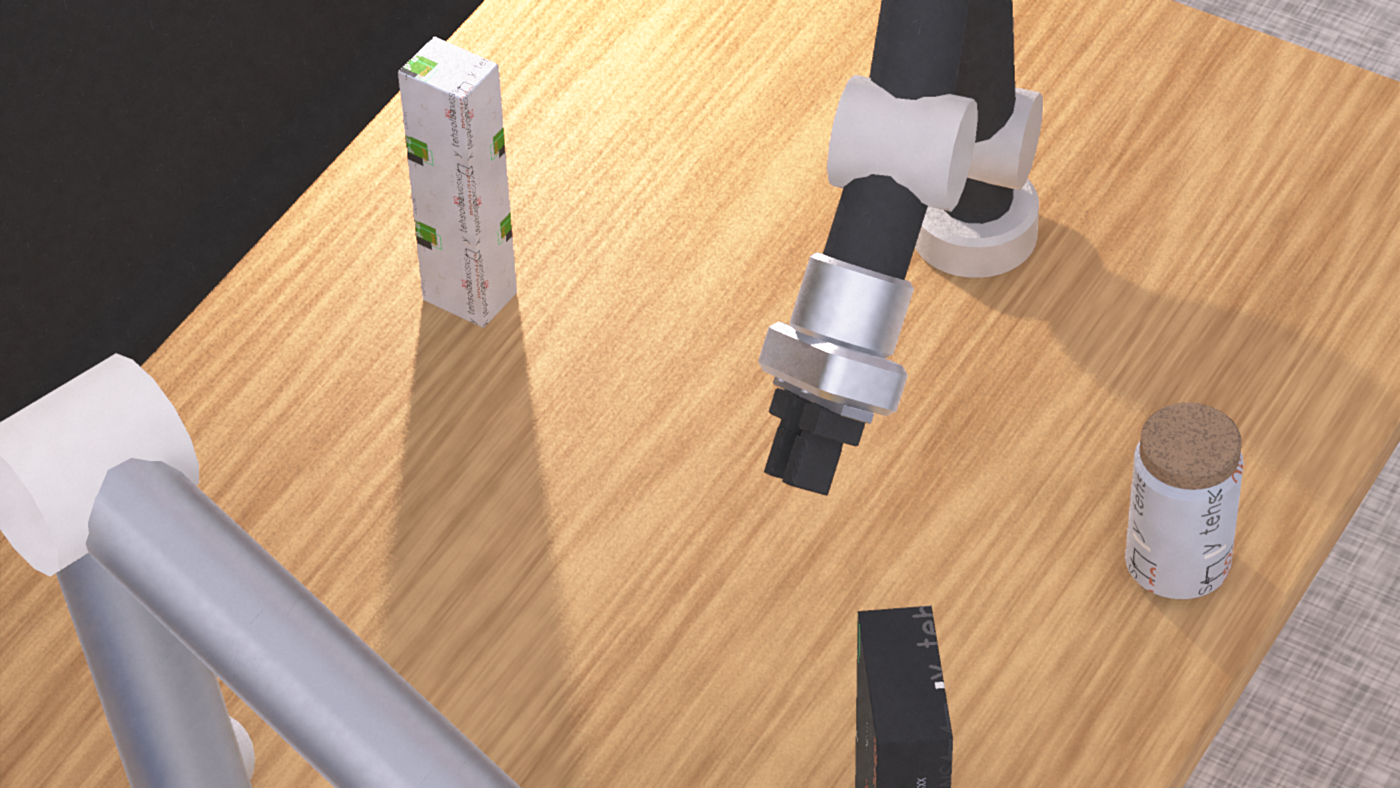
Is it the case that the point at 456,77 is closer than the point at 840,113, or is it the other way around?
the point at 840,113

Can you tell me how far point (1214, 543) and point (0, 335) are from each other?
0.731 m

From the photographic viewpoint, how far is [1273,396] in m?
2.327

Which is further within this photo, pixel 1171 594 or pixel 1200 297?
pixel 1200 297

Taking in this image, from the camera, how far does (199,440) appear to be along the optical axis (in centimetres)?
232.2

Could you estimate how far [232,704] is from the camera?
218.2 centimetres

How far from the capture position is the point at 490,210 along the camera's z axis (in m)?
2.325

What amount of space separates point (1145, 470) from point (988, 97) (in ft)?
0.883

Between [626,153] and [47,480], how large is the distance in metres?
1.162

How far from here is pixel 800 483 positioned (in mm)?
2037

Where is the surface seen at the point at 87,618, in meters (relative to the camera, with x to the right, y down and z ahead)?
(-0.228, 0.083, 1.412)

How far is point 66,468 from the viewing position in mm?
1358

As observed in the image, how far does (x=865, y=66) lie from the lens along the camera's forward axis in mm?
2539

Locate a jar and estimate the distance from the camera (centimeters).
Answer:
(1184,501), 214.9 centimeters

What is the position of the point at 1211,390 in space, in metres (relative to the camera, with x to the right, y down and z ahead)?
(0.314, -0.002, 2.332)

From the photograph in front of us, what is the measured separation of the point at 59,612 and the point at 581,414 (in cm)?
33.9

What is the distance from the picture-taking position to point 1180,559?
218.6 centimetres

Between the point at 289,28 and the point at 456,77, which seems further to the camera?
the point at 289,28
